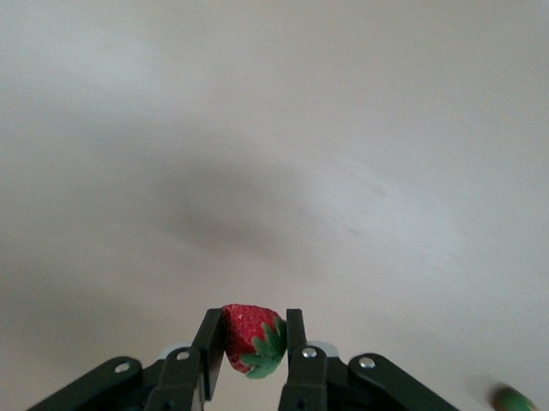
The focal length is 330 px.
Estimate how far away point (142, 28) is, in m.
0.332
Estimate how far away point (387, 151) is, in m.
0.323
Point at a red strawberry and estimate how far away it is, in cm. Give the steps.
Position in the image: (256, 330)
Edge pixels: (253, 305), (257, 378)
Size in pixels = √((257 − 253)² + (378 − 305)²) = 73 px
Physical size ≈ 3.0 cm
Distance = focal length × physical size ÷ size in pixels = 330 × 3.0 ÷ 73 = 13.6 cm
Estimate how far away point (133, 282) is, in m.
0.348
